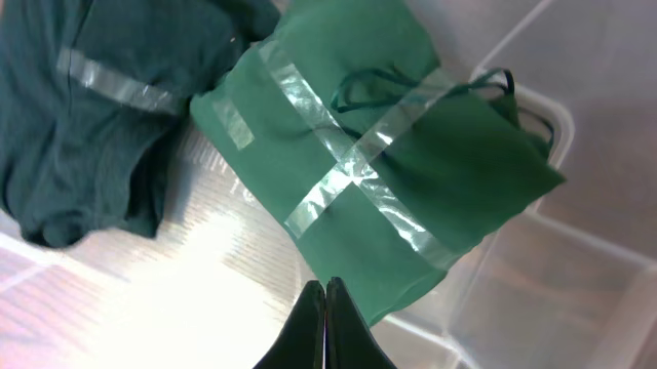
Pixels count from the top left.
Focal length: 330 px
How far back from the lens is the point at (x=101, y=111)?
Roughly 16.5 cm from the viewpoint.
Estimate how far the dark garment at (x=92, y=113) lies from the point at (x=52, y=330) in the physical scene.
Best guess: 17.4 cm.
Find the depth of the container floor at (x=575, y=277).
It's 22.4 cm away.
Which is the closer of the two, the point at (x=128, y=272) or the dark garment at (x=92, y=113)?
The dark garment at (x=92, y=113) is in front.
